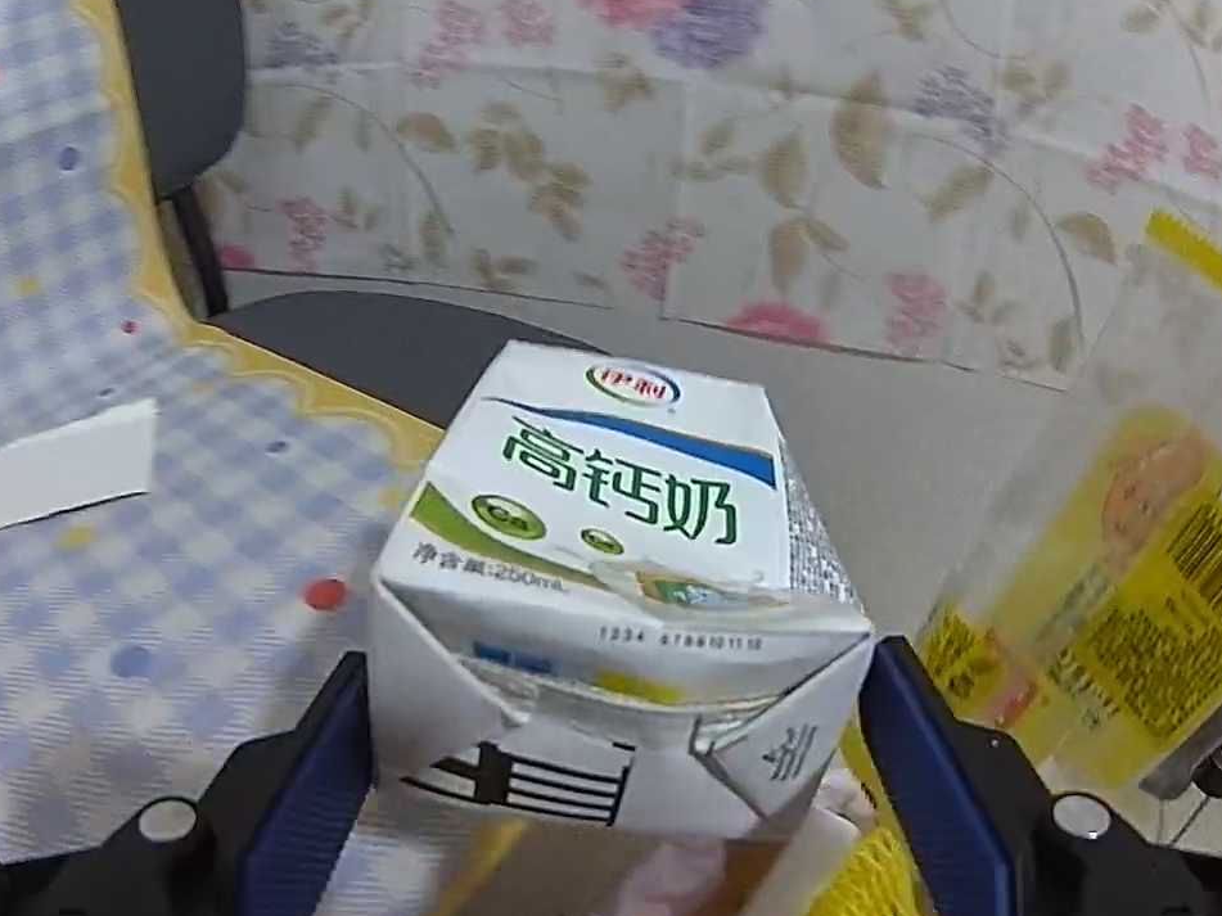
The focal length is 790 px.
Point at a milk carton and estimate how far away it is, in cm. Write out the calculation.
Position in the image: (613, 619)
Opposite edges: (380, 556), (872, 632)
Apparent span = sqrt((872 - 380)**2 + (632 - 556)**2) = 498 px
True span ~ 6.6 cm
Depth = focal length * true span / apparent span = 790 * 6.6 / 498 = 10.5 cm
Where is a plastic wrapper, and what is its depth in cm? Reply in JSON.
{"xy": [1199, 504], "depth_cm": 16.7}
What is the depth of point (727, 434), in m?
0.157
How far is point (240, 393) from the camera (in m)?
0.370
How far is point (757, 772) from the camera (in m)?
0.105
